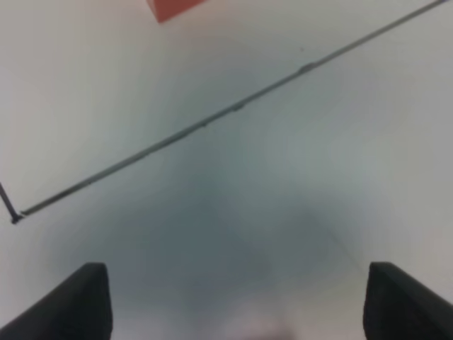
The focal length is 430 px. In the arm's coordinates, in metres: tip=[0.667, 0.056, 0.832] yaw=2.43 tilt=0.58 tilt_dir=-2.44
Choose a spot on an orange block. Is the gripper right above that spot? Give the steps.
Orange block: pixel (165, 12)
Spot straight below the gripper: (223, 266)
Error right in the picture ≈ -0.025 m
Error up in the picture ≈ 0.110 m
Picture right, in the arm's axes = (cos(yaw), sin(yaw)) = (cos(2.43), sin(2.43)) = (-0.757, 0.653)
Picture up, in the arm's axes = (-sin(yaw), cos(yaw)) = (-0.653, -0.757)
Move = error right × picture right + error up × picture up = -0.025 × (-0.757, 0.653) + 0.110 × (-0.653, -0.757) = (-0.053, -0.100) m
Target = tip + move = (0.667, 0.056) + (-0.053, -0.100) = (0.614, -0.044) m
Distance to move = √((-0.053)² + (-0.100)²) = 0.113 m
Lined up (within 0.02 m)? 0.113 ≥ 0.02, so no
